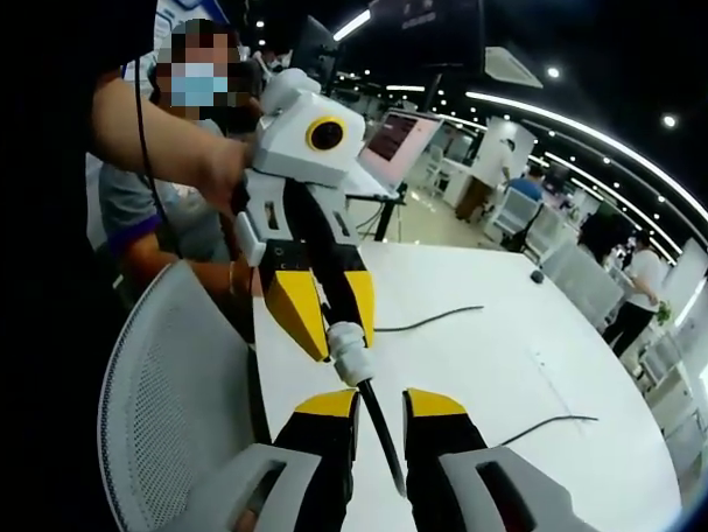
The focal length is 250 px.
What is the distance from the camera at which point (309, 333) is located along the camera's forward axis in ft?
0.422

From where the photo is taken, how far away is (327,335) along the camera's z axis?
0.135m

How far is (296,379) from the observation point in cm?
32.1

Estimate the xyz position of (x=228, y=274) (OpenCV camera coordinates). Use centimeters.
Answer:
(-24.0, 1.5, 42.7)

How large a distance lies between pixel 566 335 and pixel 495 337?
38.2 cm

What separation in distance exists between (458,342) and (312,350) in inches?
16.61

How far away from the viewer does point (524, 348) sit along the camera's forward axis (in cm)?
48.1

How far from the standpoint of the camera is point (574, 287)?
0.865 meters

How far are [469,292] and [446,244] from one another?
223.5 centimetres

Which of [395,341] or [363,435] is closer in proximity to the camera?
[363,435]

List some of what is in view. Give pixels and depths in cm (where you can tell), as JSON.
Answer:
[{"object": "mesh chair", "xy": [174, 413]}, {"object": "gland", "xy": [350, 352], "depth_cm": 12.7}, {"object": "cable", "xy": [384, 442]}]

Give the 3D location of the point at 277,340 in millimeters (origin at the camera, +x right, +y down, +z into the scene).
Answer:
(-124, 117, 368)

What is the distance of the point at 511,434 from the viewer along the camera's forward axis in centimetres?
28.9

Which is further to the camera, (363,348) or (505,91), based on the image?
(505,91)

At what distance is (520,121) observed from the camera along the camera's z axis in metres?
3.734

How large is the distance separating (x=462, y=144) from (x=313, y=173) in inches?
229.28

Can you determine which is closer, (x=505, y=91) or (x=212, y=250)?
(x=212, y=250)

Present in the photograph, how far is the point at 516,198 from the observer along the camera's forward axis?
2.259 meters
